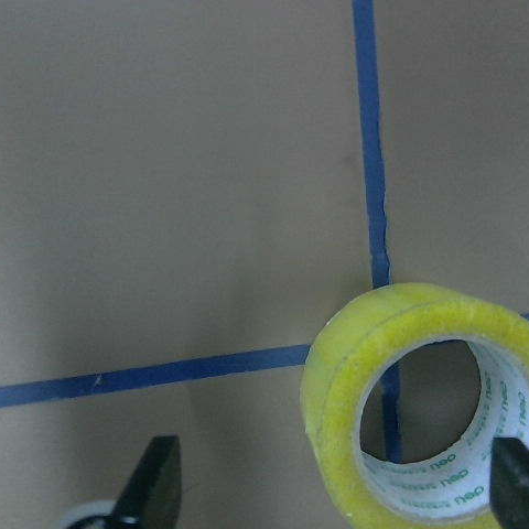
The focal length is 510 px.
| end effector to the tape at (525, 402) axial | 5.4 centimetres. |
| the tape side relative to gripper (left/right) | Right. |
